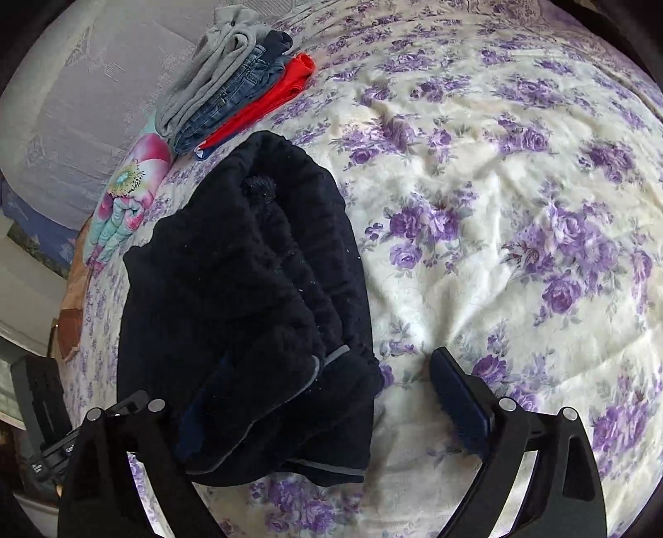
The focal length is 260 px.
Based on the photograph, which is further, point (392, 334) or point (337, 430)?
point (392, 334)

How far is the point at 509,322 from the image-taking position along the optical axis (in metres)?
0.091

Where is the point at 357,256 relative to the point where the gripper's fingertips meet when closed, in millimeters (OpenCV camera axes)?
(12, -49, 2)

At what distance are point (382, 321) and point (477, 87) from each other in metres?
0.222

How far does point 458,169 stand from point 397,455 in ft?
0.514

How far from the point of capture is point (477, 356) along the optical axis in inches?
3.63

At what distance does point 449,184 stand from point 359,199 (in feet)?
0.189

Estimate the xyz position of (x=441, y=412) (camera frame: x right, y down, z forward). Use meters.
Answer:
(0.044, 0.053, 0.087)

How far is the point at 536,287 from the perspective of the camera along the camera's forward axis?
0.292 ft

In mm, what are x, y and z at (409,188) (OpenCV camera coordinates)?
(46, -57, 143)

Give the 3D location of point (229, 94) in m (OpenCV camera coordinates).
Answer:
(-0.159, -0.287, 0.289)

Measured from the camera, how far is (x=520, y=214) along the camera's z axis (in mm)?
104

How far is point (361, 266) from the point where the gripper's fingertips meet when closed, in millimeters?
46

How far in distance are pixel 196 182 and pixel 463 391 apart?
1.338 feet

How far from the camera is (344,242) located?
0.126 m

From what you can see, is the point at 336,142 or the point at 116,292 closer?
the point at 336,142

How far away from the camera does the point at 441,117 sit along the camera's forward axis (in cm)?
15.4

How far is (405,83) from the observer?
0.193m

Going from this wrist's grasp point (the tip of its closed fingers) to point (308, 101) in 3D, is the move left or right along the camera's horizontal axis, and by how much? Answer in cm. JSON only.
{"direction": "left", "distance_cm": 3.1}

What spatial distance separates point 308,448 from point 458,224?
0.413 feet

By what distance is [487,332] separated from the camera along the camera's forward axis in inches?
3.71

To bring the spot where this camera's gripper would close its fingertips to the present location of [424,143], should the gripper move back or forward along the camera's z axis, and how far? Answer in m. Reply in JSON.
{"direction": "forward", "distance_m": 0.023}

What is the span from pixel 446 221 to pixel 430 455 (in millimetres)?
113

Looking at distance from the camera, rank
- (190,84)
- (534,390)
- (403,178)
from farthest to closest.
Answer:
(190,84) > (403,178) > (534,390)

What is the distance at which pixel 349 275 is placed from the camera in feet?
0.382

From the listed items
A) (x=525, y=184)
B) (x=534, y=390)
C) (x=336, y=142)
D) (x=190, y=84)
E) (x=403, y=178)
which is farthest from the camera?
(x=190, y=84)

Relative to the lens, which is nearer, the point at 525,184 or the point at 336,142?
the point at 525,184
